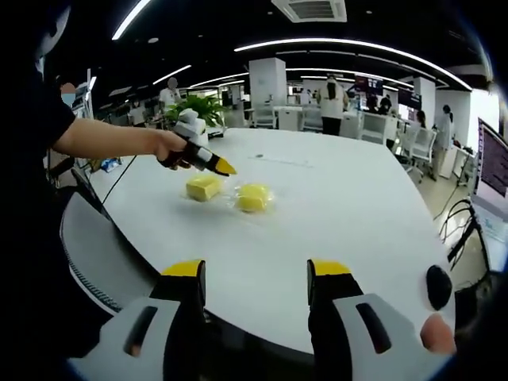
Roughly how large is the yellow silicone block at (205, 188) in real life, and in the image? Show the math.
Real size: about 10.0 cm
Endpoints: (186, 188), (220, 188)
Size in pixels = 220 - 186 = 34 px
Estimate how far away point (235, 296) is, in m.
0.222
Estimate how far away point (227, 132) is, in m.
1.263
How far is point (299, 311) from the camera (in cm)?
19.1
